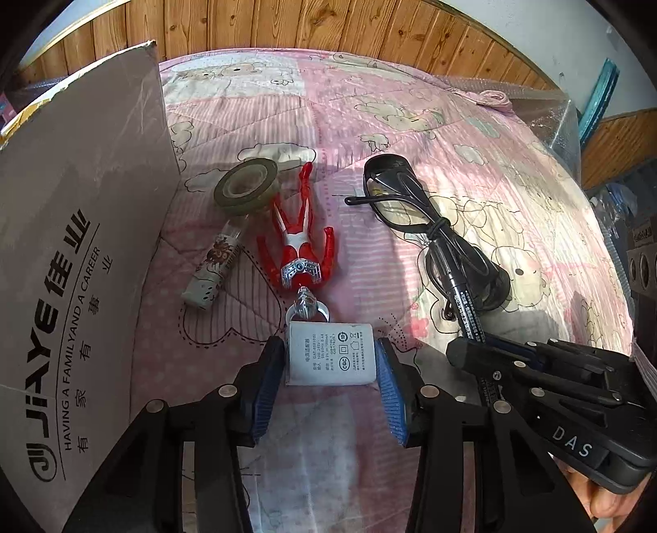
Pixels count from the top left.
> From where the camera sits, does the white charger at <330, 354> lie nearer than the bed quilt at <473, 135>? Write 1 for yes and 0 for no.
1
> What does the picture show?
A black gripper with blue pads holds a small white block with printed text above a pink patterned quilt, with a red and white figure keychain, a roll of tape and a black cable nearby.
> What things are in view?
A white block, a red and white figure keychain, a roll of tape, a patterned tube, a bundled black cable, a JIAYE box, a pink quilt and a black gripper.
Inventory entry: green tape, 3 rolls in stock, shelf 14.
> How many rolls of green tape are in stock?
There are 3 rolls of green tape in stock.
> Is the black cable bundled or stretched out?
The black cable is bundled up in loops.
> How far into the scene is pixel <231, 207>, counting from the camera? Give it in cm.
15.0 cm
